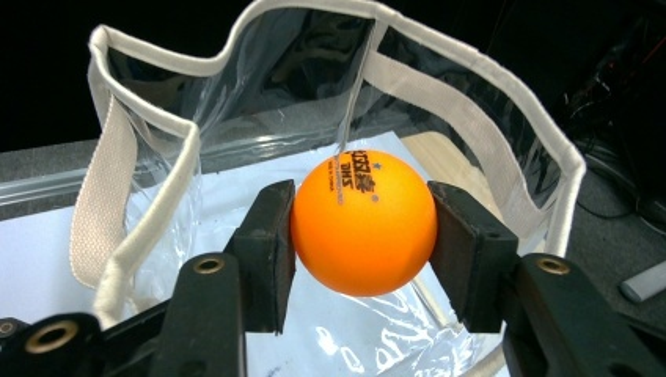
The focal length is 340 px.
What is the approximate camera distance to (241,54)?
0.24 m

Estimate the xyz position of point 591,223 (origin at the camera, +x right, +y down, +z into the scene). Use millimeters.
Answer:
(1001, 139, 1310)

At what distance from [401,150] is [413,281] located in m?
0.20

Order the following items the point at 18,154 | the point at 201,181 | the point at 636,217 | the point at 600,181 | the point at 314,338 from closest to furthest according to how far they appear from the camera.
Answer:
1. the point at 314,338
2. the point at 201,181
3. the point at 18,154
4. the point at 636,217
5. the point at 600,181

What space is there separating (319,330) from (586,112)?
5.946 feet

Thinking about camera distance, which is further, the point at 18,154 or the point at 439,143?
the point at 18,154

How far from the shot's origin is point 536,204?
186mm

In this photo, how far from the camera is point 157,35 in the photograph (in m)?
0.94

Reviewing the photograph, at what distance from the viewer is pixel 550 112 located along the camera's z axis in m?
1.40

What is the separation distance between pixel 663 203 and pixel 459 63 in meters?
1.72

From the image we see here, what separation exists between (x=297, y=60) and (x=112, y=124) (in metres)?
0.14

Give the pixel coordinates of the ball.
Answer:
[363,222]

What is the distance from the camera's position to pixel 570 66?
4.086 feet

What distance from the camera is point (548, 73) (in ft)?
4.22

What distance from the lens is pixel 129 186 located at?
20.2 cm

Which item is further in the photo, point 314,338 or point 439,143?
point 439,143

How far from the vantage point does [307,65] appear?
284 millimetres

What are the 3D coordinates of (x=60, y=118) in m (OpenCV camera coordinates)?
(-0.812, -0.207, 1.011)
